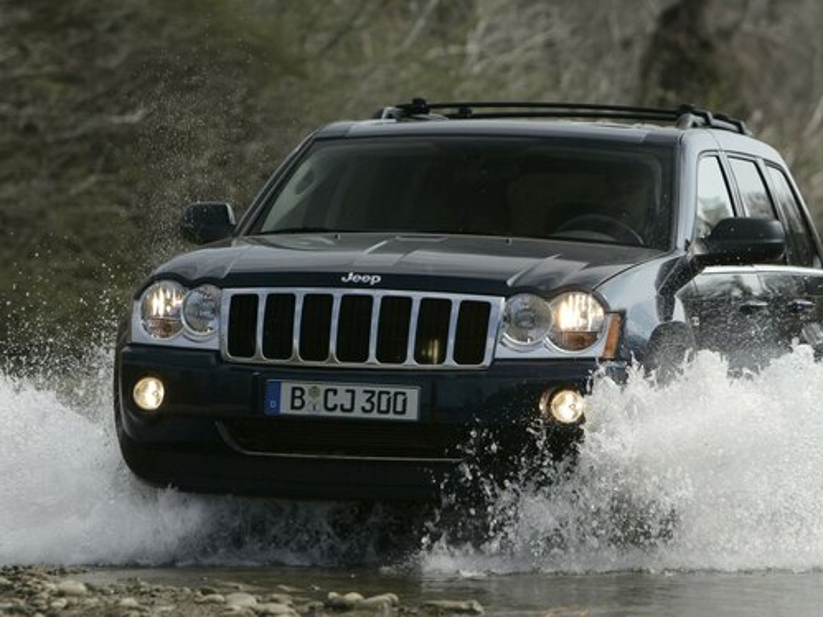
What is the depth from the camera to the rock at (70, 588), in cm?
1488.3
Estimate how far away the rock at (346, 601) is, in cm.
1450.8
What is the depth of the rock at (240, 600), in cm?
1442.2
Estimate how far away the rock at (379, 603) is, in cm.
1460.2
